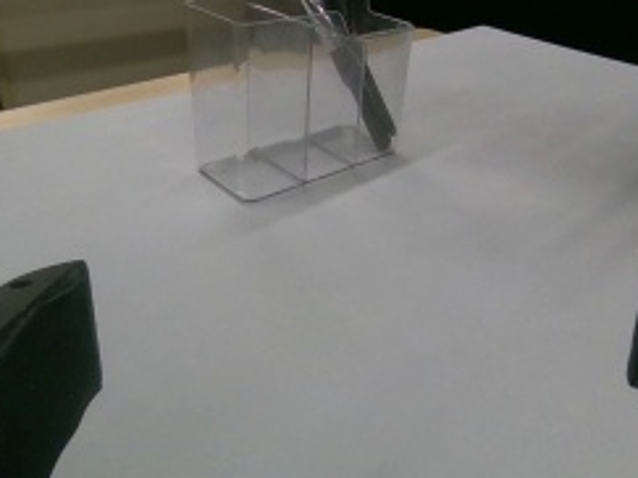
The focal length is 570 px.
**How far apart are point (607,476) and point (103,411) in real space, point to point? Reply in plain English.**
Roughly 17.6cm.

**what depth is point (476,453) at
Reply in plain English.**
Roughly 19.7cm from the viewpoint.

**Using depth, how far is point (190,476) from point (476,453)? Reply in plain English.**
Best guess: 9.7cm.

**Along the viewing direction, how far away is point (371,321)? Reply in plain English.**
Approximately 25.0cm.

